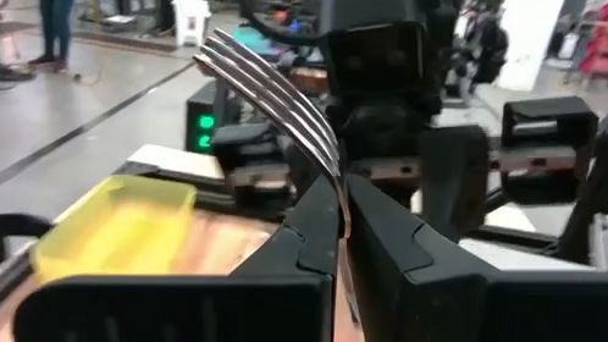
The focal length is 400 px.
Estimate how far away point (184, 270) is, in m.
0.51
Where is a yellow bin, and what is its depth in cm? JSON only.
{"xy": [120, 237], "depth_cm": 54.9}
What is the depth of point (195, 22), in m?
4.97
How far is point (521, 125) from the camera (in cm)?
18.9
